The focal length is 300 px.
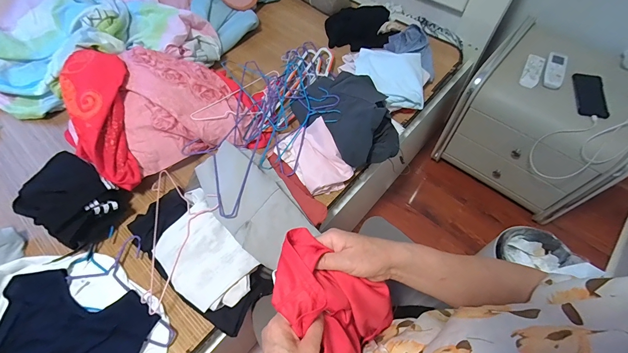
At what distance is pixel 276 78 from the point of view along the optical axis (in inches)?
38.60

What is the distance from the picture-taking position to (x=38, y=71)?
1.039 meters

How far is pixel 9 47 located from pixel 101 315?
41.20 inches

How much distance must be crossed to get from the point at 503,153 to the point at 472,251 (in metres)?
0.386

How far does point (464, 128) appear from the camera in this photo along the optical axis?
42.83 inches

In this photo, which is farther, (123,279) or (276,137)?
(276,137)

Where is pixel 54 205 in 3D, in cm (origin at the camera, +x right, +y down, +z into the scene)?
(-60.3, 6.6, 69.6)

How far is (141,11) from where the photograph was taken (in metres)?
1.060

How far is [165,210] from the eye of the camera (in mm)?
775

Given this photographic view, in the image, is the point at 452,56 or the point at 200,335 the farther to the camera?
the point at 452,56

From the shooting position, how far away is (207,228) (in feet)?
2.250

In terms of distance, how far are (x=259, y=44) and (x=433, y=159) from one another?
871mm

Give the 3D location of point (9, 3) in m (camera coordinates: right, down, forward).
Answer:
(-1.116, -0.635, 1.101)

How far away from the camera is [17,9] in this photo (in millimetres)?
1089

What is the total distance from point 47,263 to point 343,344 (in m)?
0.744

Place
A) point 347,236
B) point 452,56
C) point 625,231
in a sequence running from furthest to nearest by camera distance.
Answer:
point 625,231
point 452,56
point 347,236

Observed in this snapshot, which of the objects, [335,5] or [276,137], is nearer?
[276,137]

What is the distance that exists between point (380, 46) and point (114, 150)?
91.3 centimetres

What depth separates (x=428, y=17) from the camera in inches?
46.43

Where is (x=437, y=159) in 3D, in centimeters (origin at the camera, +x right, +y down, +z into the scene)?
(54.0, -7.4, 131.1)

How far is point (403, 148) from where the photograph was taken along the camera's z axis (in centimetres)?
130.5

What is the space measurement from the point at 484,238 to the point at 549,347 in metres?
1.024

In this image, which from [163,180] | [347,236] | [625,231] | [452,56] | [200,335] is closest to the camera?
[347,236]
